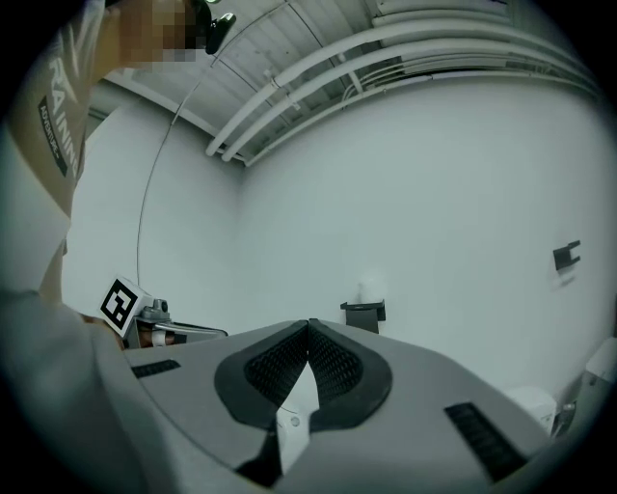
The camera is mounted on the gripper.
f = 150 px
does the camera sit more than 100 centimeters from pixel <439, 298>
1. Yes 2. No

2.

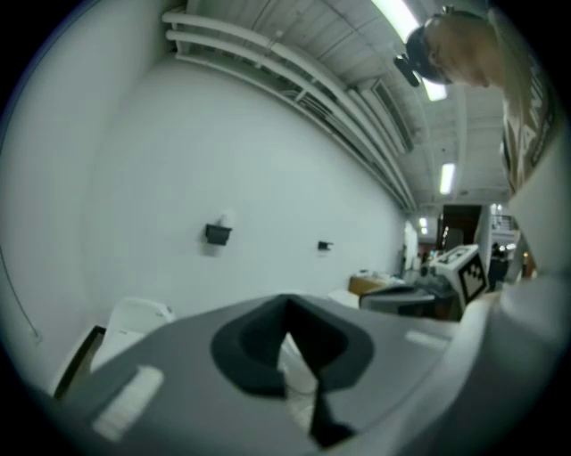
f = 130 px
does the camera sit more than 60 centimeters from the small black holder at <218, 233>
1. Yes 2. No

1.

